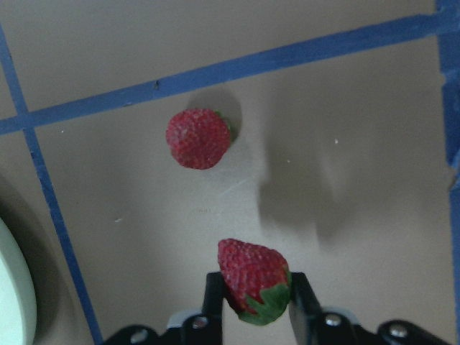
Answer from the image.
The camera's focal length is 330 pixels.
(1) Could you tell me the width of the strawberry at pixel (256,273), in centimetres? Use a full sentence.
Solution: Width-wise, the strawberry at pixel (256,273) comes in at 2.8 cm.
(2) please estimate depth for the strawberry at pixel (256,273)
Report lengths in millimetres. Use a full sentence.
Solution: The distance between the lens and the strawberry at pixel (256,273) is 141 mm.
